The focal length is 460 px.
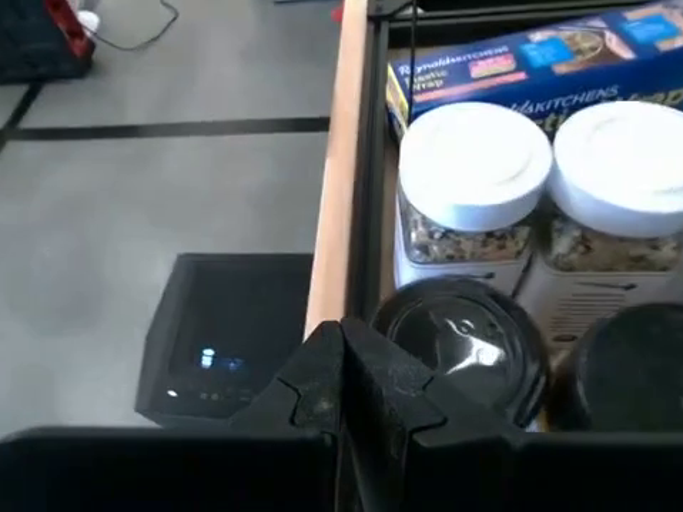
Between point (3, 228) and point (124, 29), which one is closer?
point (3, 228)

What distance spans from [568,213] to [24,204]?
5.750 ft

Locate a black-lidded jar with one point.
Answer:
(461,348)

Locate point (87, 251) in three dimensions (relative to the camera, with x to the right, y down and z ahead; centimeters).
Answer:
(-77.1, -1.3, 133.5)

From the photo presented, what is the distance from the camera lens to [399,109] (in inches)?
12.60

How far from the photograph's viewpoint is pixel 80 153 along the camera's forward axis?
1577 millimetres

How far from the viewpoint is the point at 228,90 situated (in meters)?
1.699

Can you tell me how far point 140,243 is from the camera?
133.7cm

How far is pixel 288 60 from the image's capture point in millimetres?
1767

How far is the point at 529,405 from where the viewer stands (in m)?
0.108

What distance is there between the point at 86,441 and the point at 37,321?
57.35 inches

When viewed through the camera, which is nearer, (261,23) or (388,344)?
(388,344)

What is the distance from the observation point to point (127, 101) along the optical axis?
1.713 meters

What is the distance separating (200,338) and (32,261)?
1.062m

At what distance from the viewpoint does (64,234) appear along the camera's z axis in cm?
137.7

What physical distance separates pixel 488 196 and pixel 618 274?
0.189 ft

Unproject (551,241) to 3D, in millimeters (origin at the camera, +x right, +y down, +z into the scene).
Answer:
(66, -4, 153)

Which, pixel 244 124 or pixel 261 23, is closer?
pixel 244 124
